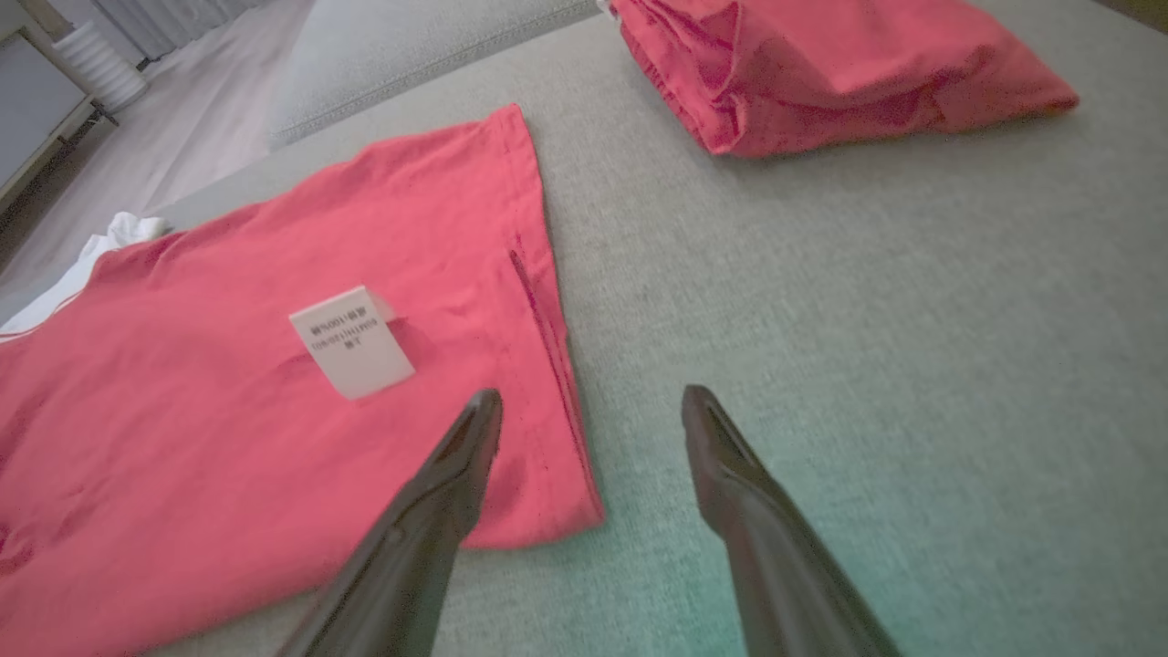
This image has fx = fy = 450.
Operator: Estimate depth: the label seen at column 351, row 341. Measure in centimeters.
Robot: 14.8 cm or so.
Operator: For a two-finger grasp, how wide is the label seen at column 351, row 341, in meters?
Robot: About 0.027 m.
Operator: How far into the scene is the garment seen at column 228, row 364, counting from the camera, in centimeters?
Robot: The garment seen at column 228, row 364 sits about 19.3 cm away.
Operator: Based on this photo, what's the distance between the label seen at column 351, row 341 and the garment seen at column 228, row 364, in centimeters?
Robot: It comes to 9.1 cm.
